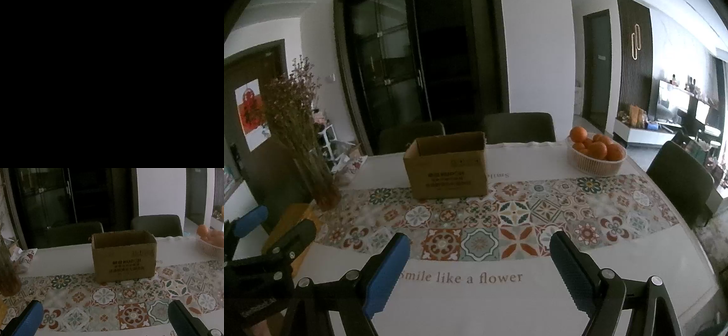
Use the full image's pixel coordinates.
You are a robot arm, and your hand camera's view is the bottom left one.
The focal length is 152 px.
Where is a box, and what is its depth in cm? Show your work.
Pixel: (123, 256)
Opposite edges: (92, 258), (156, 253)
Span in the image = sqrt((156 - 92)^2 + (258 - 253)^2) = 64 px
True span: about 23.3 cm
Depth = focal length * true span / span in the image = 152 * 23.3 / 64 = 55.3 cm
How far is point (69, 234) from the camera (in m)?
0.92
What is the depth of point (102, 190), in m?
1.67
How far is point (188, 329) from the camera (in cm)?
7.6
